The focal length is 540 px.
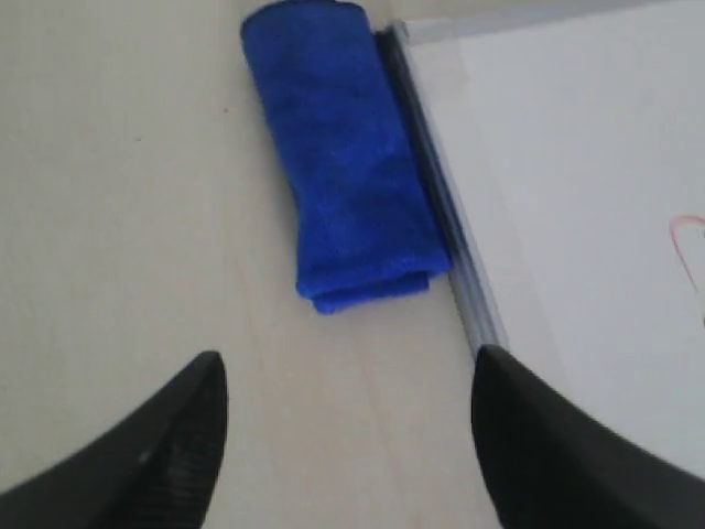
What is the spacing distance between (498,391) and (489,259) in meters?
0.188

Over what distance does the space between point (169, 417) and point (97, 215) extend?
0.208 m

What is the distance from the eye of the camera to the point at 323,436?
0.836 ft

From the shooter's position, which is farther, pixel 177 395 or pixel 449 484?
pixel 449 484

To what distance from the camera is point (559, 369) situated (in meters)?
0.278

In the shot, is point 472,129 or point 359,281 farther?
point 472,129

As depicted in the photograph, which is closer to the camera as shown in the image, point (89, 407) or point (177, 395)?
point (177, 395)

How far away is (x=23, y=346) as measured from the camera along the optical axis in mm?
249

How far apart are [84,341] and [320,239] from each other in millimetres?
121

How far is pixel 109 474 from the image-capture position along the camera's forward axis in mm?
73

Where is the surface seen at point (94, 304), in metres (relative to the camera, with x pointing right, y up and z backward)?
(-0.121, -0.030, -0.258)

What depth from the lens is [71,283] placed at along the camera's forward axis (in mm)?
259

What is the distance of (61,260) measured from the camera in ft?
0.858

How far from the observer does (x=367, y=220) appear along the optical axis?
237 mm

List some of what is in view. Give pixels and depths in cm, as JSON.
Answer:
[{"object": "blue cloth", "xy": [347, 165], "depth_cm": 24.2}, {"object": "marker", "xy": [689, 248], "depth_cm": 30.6}]

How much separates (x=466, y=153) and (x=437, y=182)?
0.040 meters

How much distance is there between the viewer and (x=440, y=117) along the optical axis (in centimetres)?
30.5

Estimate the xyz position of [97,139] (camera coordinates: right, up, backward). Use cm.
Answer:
(-12.9, 5.2, -27.9)
